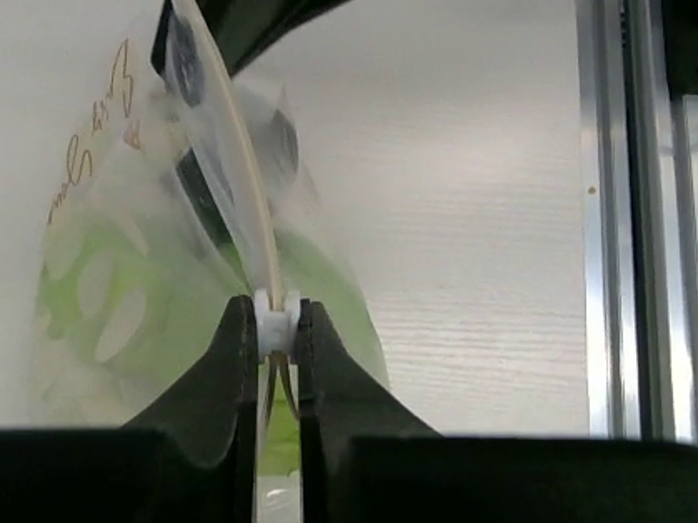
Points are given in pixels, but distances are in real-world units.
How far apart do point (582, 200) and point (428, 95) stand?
10.9cm

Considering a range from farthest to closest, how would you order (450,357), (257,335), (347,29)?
(347,29), (450,357), (257,335)

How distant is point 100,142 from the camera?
1.219ft

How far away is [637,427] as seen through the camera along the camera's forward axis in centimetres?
36.2

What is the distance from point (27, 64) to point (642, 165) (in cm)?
38.1

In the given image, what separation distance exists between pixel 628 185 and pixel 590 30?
0.338ft

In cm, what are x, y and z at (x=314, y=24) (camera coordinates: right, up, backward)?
(-2.2, 15.0, -40.2)

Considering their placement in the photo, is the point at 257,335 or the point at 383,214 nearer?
the point at 257,335

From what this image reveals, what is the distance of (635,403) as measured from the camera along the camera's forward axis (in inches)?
14.34

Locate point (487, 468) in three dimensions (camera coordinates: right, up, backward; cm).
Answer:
(0.7, -1.0, -3.3)

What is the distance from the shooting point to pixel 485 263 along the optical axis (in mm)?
374

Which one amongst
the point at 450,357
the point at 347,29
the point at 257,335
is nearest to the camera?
the point at 257,335

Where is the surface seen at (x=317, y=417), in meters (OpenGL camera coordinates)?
(-0.004, -0.020, -0.084)

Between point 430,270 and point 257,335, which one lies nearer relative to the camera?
point 257,335

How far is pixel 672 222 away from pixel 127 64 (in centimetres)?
33.6

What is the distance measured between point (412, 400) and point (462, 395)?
0.089 ft

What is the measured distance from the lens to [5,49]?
1.265 ft

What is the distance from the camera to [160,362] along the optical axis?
1.103 ft

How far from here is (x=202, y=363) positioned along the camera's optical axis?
4.02 inches

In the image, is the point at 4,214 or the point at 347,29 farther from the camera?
the point at 347,29

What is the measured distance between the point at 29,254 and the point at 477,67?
0.289 m

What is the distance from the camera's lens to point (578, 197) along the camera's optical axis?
1.271 feet

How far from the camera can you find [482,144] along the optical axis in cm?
39.1
